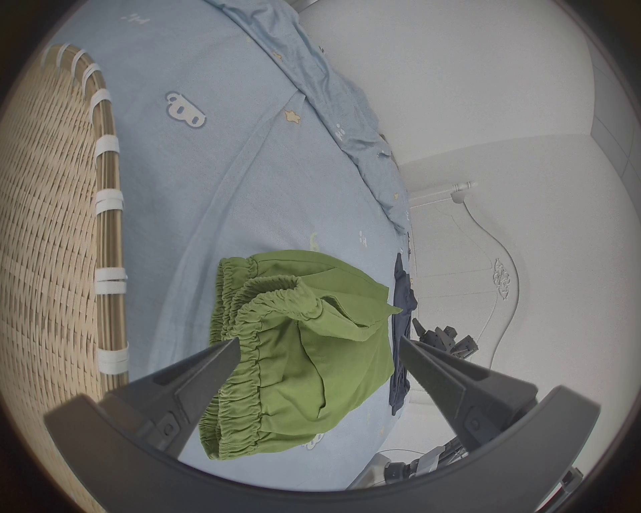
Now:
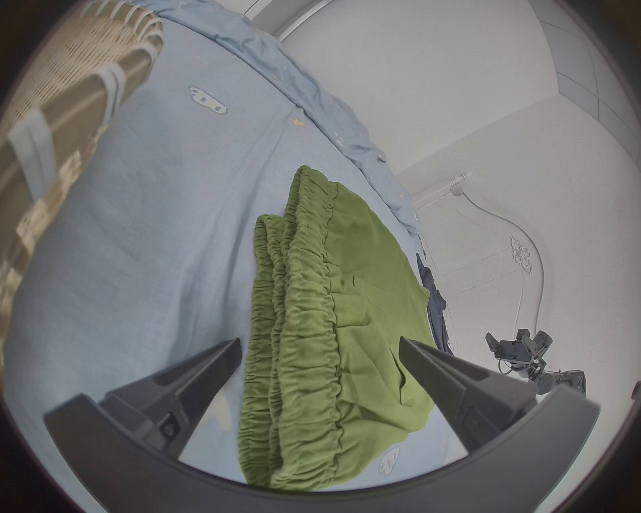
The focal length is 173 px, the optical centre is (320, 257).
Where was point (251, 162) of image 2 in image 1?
[221, 191]
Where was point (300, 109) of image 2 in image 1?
[302, 96]
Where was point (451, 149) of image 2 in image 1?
[464, 153]
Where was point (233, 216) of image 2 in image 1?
[198, 260]
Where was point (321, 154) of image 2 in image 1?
[310, 155]
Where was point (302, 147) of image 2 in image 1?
[289, 151]
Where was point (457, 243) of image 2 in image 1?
[443, 250]
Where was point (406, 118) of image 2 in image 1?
[425, 111]
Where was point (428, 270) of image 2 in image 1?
[404, 272]
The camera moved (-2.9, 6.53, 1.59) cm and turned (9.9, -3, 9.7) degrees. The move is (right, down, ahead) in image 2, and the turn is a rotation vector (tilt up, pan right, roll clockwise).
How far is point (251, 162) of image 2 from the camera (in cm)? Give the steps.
Match in image 1: (221, 191)
Lens distortion: too large to triangulate
Depth ≈ 13.8 cm
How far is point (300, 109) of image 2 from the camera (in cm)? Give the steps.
Match in image 1: (302, 96)
Lens distortion: too large to triangulate
Depth ≈ 33.7 cm
